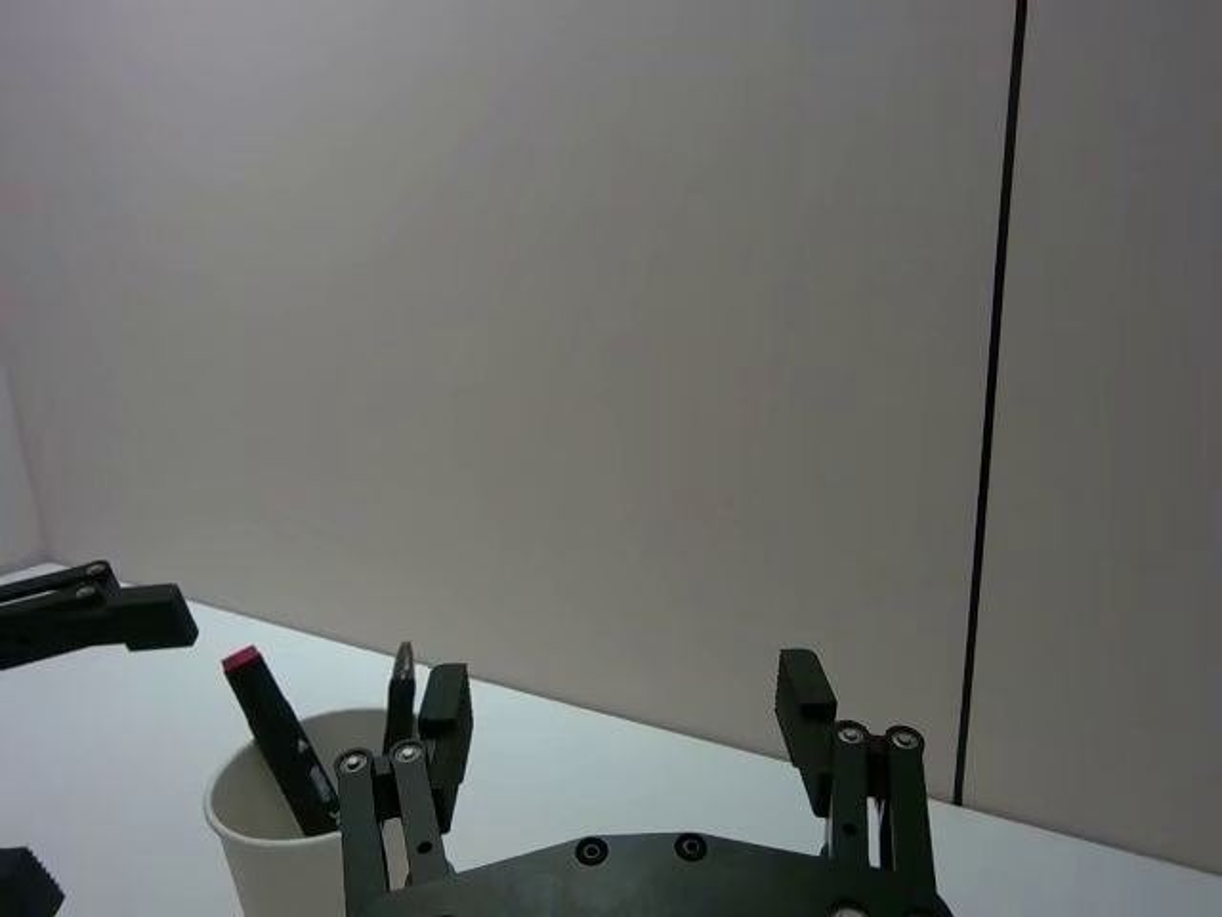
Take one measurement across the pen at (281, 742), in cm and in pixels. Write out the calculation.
True size ≈ 1.9 cm
Edge pixels: (260, 753), (304, 731)
Apparent size = √((304 − 260)² + (753 − 731)²) = 49 px
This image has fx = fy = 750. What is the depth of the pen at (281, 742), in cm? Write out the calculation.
Distance = focal length × true size ÷ apparent size = 750 × 1.9 ÷ 49 = 29.1 cm
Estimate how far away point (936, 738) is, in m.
0.418
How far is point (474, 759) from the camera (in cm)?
47.3
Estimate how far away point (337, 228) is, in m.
0.542
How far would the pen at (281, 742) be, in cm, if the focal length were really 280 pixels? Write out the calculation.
Distance = focal length × true size ÷ apparent size = 280 × 1.9 ÷ 49 = 10.9 cm
